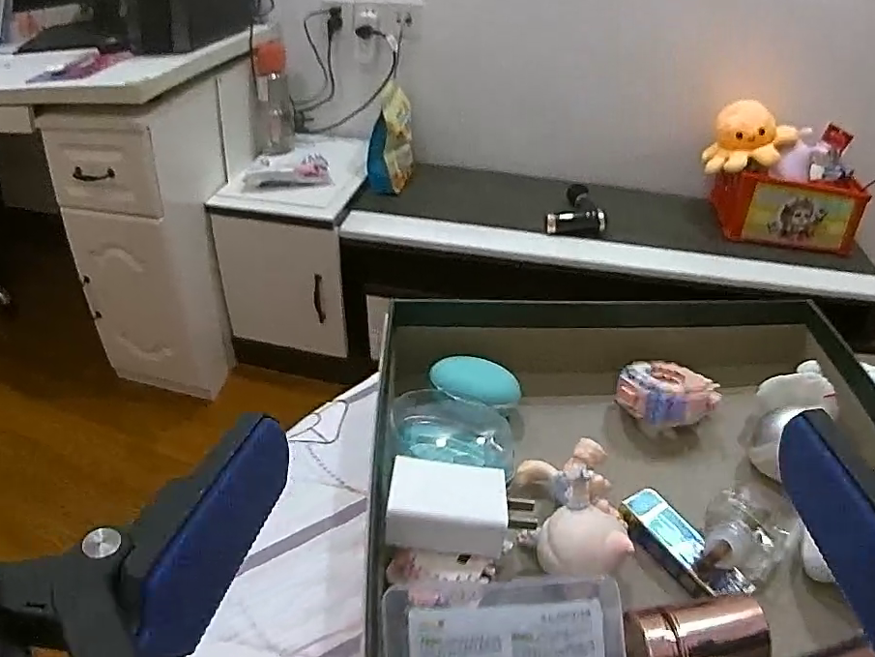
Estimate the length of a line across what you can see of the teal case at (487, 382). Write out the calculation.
Actual size ≈ 5.1 cm
Edge pixels: (430, 368), (520, 391)
Size in pixels = √((520 - 430)² + (391 - 368)²) = 93 px
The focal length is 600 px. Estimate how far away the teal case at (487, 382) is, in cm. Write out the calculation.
Distance from the camera = focal length × actual size / size in pixels = 600 × 5.1 / 93 = 32.9 cm
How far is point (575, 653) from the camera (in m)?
0.174
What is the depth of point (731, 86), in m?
1.290
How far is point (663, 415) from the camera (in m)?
0.316
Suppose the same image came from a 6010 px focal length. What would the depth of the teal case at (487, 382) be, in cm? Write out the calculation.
Distance from the camera = focal length × actual size / size in pixels = 6010 × 5.1 / 93 = 329.6 cm
